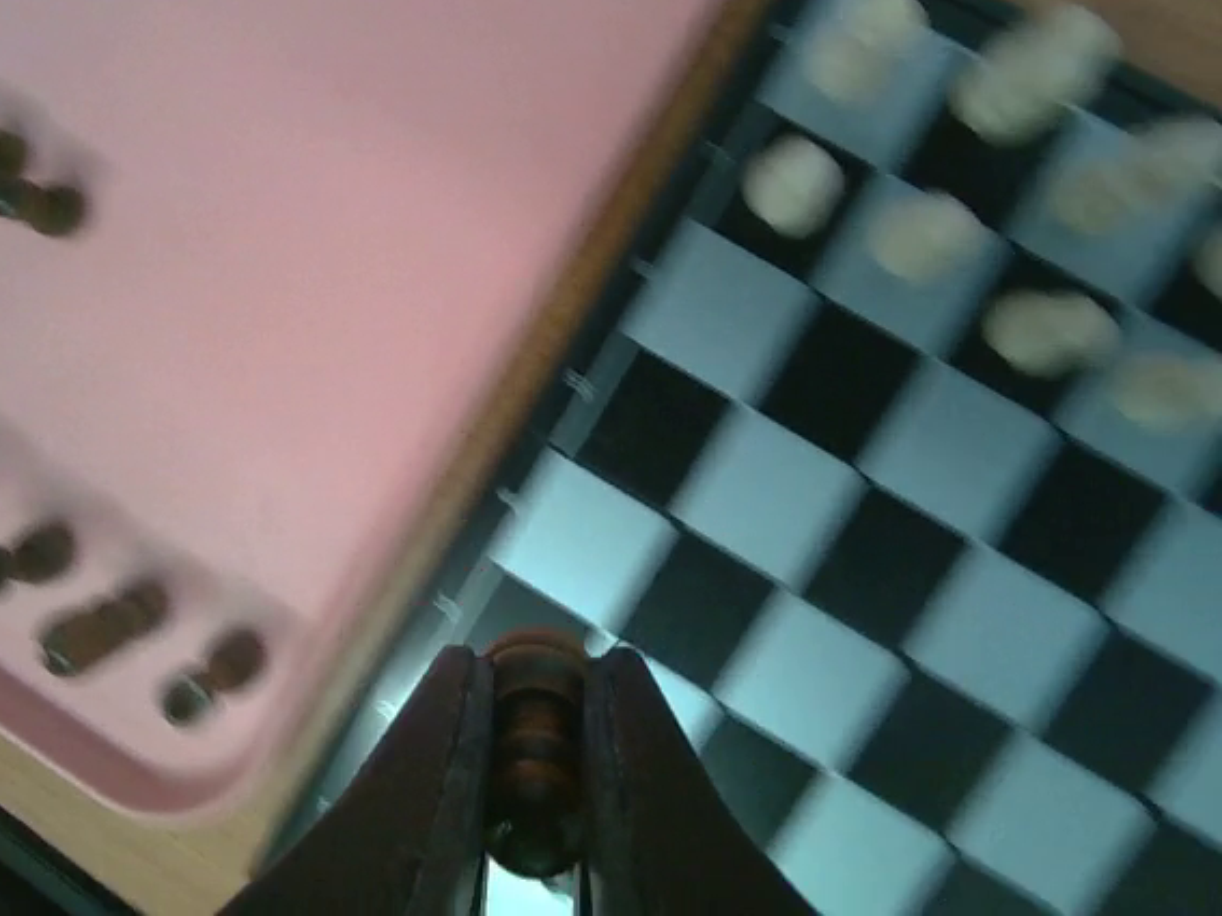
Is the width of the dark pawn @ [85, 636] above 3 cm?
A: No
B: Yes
A
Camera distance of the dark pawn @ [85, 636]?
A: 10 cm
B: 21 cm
B
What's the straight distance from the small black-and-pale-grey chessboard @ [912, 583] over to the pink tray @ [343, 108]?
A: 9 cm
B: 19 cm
B
